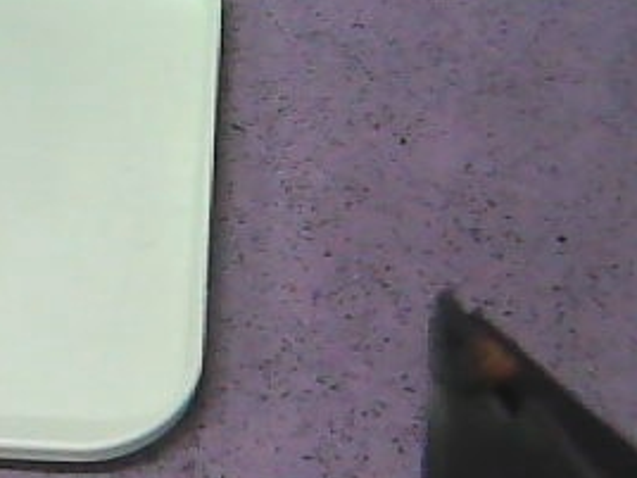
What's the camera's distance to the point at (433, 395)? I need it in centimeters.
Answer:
Maybe 11.6 cm.
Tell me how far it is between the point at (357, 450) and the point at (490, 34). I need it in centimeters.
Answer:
~22.3 cm
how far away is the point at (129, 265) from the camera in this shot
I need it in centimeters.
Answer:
Estimated at 39.4 cm.
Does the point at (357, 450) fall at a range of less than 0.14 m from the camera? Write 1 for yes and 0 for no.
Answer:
0
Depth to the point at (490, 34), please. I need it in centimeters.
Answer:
Depth: 50.9 cm.
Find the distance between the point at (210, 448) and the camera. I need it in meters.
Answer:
Roughly 0.350 m from the viewpoint.
